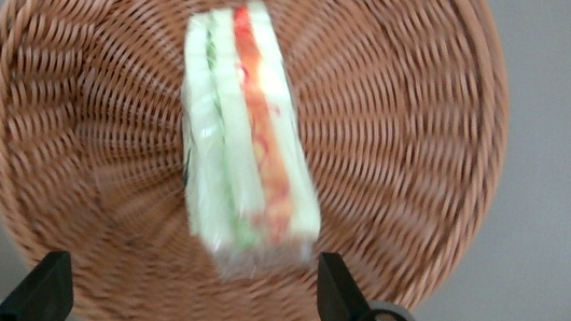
(1) Poking the basket at (77, 77) so it moves toward the image's vertical centre line: left or right side? Answer in JSON.
Solution: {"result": "left"}
(2) To centre the basket at (77, 77) in the shot, which way should the camera pan, right or left? Answer in JSON.
Solution: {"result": "left"}
